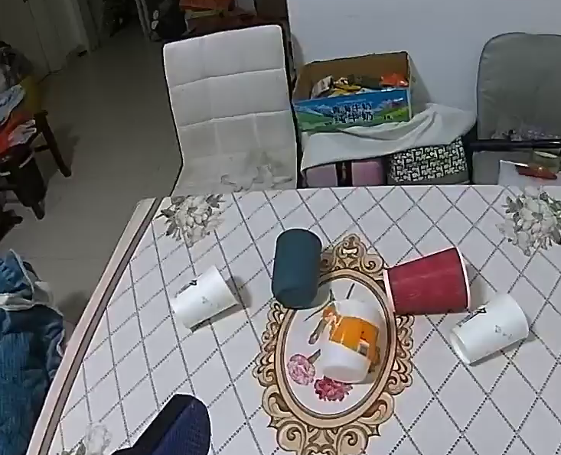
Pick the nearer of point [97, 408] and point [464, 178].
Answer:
Point [97, 408].
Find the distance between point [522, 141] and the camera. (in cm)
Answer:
130.2 cm.
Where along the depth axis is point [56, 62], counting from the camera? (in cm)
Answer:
435.0 cm.
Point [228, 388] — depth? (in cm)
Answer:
61.2 cm.
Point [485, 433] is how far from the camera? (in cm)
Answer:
48.3 cm.
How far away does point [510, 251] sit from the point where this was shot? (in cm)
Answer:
68.0 cm.
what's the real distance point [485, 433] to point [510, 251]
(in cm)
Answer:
31.4 cm.
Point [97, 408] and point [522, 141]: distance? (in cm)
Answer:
133.3 cm.
